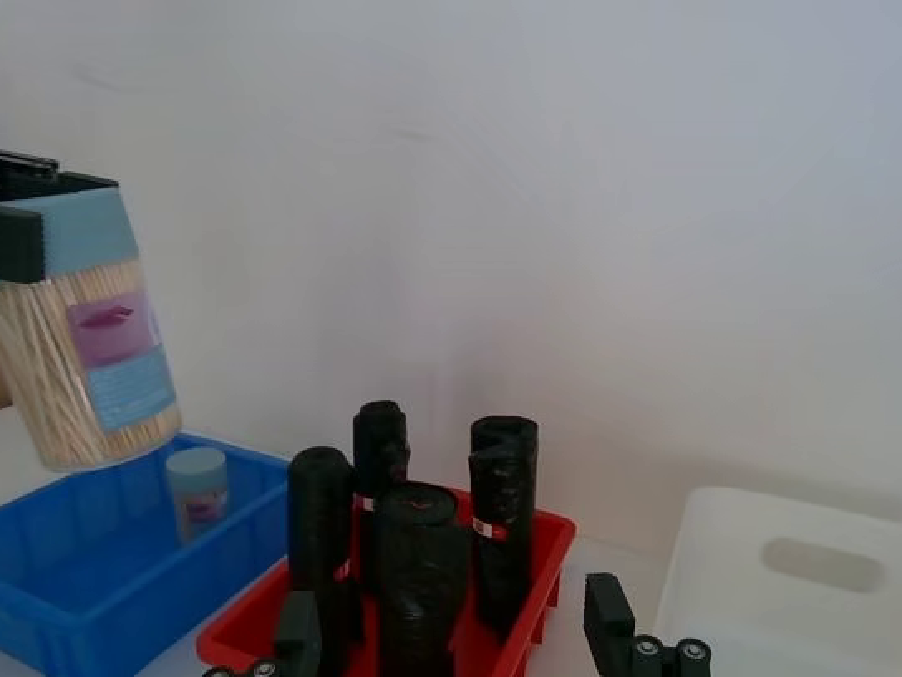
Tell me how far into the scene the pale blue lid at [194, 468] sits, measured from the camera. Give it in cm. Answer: 55cm
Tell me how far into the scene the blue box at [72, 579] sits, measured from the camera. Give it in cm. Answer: 53cm
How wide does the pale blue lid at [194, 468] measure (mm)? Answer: 47mm
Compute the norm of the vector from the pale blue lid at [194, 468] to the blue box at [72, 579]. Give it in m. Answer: 0.13m
